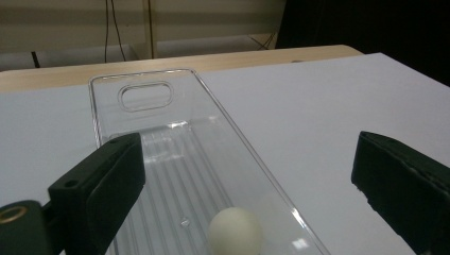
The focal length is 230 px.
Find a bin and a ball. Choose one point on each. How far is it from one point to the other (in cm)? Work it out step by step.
Bin: pixel (160, 139), depth ≈ 26.1 cm
Ball: pixel (234, 233), depth ≈ 15.6 cm
Difference across the image ≈ 9.8 cm
Depth difference = 26.1 − 15.6 = 10.5 cm
Total distance = √(difference across the image² + depth difference²) = √(9.8² + 10.5²) = 14.4 cm
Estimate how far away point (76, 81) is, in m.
0.351
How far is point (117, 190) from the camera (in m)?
0.070
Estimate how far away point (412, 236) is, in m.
0.066
